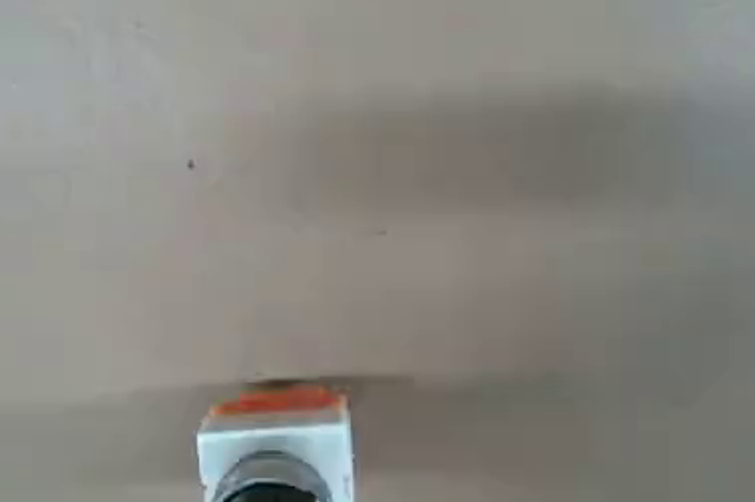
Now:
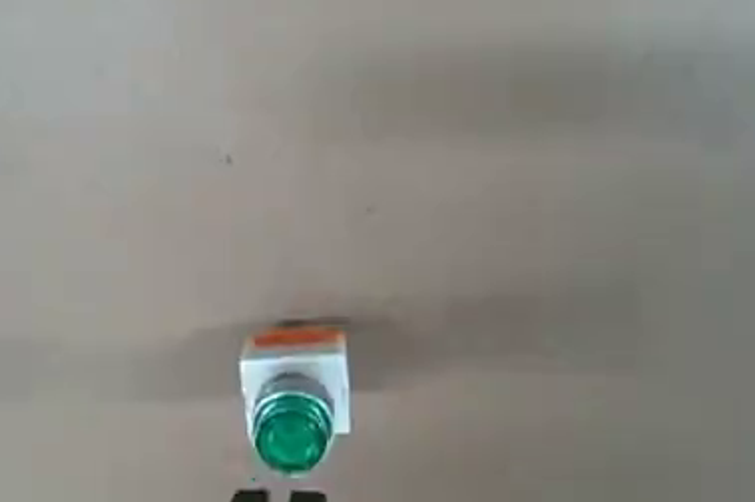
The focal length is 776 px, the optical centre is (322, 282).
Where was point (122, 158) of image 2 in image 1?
[43, 159]
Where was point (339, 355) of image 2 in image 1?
[339, 426]
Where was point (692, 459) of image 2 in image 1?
out of view
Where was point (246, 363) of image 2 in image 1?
[204, 438]
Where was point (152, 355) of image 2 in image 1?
[85, 429]
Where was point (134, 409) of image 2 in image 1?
out of view
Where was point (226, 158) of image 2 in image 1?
[184, 159]
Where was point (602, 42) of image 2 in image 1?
[699, 0]
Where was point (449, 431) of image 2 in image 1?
out of view
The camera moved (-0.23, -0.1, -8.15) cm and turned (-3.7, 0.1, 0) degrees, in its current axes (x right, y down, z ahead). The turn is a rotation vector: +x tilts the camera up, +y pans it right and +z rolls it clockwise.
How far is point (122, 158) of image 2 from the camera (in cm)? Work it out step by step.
Match in image 1: (43, 159)
Lens distortion: small
With the camera's turn undone = (43, 159) rotated by (3.7, -0.1, 0) degrees = (38, 107)
Parallax in x = 38 − 122 = -84 px
Pixels from centre = 38 − 322 = -284 px
Depth = (focal length × move right − pixels from centre × move ahead) / parallax = (776 × (-0.23) − (-284) × (-8.15)) / (-84) = (-178.48 − 2314.6) / (-84) = -2493.08 / (-84) = 29.7 cm
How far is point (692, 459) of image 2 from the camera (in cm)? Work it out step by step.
Match in image 1: out of view, so can't triangulate
Depth by eye ≈ 32.8 cm
